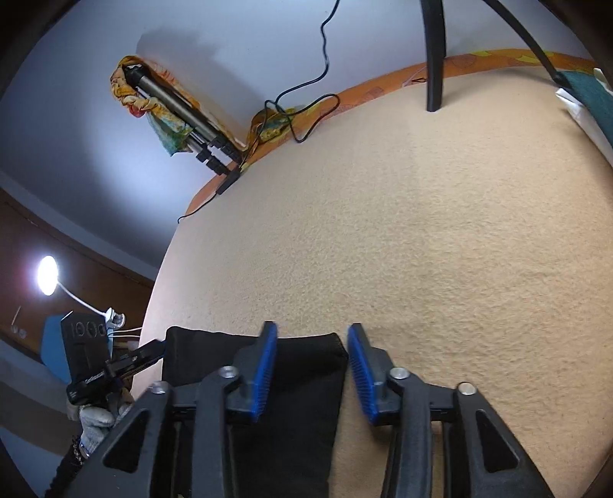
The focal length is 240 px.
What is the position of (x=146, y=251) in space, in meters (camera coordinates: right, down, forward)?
(-0.925, -0.074, 1.134)

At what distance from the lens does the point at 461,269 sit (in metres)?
0.109

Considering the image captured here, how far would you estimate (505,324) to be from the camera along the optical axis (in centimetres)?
8.4

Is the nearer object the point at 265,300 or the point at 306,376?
the point at 306,376

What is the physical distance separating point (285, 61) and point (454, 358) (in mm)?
431

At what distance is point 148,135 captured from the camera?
0.438 metres

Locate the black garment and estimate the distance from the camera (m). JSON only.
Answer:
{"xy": [299, 383], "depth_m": 0.129}

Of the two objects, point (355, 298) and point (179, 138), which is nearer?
point (355, 298)

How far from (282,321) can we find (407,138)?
178mm

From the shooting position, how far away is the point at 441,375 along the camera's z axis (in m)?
0.094

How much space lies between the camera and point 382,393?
0.226 ft

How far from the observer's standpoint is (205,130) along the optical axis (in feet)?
1.074

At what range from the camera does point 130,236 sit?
999 millimetres

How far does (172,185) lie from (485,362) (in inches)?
31.60

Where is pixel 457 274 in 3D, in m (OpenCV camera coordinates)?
(0.080, 0.006, 0.109)

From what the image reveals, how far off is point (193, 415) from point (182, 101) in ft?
1.356

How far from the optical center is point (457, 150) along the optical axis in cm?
13.1

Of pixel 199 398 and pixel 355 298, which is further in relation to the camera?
pixel 355 298
